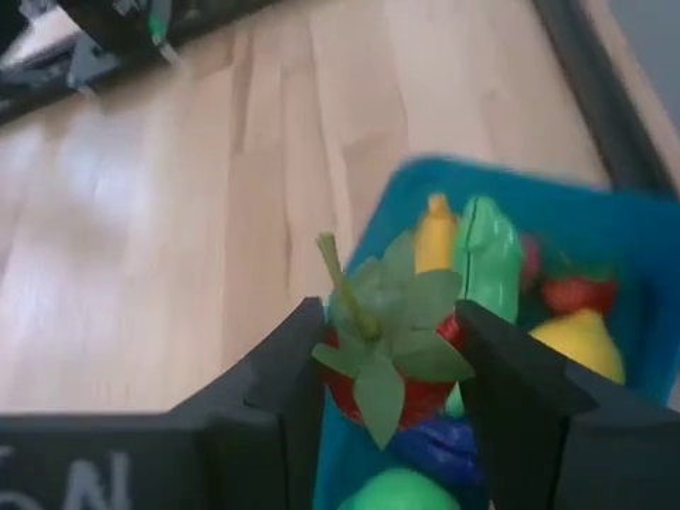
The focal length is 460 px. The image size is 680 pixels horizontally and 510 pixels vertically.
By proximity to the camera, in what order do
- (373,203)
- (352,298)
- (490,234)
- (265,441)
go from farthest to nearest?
(373,203) > (490,234) > (352,298) > (265,441)

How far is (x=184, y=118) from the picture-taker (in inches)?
16.21

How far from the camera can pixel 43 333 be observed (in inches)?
14.41

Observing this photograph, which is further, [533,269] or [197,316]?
[197,316]

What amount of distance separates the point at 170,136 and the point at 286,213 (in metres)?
0.161

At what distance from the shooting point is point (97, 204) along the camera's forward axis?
40.8 centimetres

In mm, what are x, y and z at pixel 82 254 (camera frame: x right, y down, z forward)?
(-218, -1, 388)

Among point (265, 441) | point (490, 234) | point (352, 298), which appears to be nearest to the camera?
point (265, 441)

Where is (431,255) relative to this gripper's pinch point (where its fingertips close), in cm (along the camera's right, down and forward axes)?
(3.3, -1.8, 11.0)

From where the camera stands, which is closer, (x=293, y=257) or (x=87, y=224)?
(x=293, y=257)

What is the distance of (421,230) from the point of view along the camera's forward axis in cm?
22.6

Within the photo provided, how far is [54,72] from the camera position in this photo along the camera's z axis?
0.489 meters

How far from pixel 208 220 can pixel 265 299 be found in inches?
3.53

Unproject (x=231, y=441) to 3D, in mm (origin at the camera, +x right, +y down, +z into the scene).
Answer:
(-9, 15, 37)

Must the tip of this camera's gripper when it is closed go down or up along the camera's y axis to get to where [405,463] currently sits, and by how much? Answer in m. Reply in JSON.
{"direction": "down", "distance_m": 0.079}

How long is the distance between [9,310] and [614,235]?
0.452 metres

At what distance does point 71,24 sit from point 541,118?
518 mm

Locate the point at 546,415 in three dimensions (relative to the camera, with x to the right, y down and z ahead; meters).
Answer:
(0.029, 0.022, 0.064)

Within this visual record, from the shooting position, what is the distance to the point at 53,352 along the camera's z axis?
13.93 inches

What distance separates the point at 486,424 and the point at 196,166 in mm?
347

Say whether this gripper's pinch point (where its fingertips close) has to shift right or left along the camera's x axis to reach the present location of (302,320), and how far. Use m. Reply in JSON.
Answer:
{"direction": "left", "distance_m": 0.018}

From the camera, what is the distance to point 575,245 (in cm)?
20.9

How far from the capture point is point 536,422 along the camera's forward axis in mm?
66

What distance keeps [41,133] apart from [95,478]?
573 mm

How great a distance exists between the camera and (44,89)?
0.502 m

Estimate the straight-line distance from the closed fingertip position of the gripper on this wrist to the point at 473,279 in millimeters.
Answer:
103
